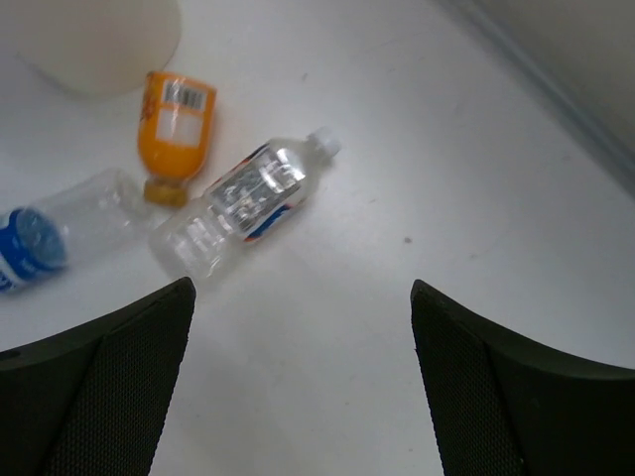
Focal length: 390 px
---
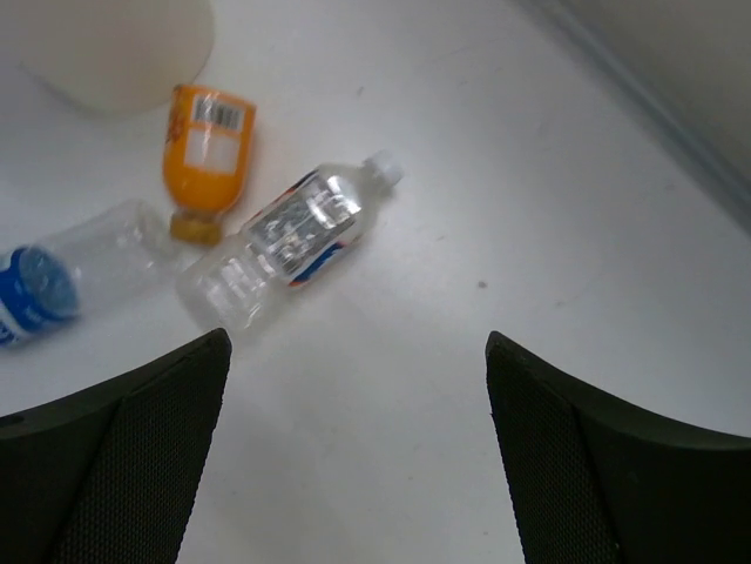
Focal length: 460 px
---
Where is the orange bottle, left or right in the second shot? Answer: Left.
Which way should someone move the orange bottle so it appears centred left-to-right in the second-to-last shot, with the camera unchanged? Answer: Right.
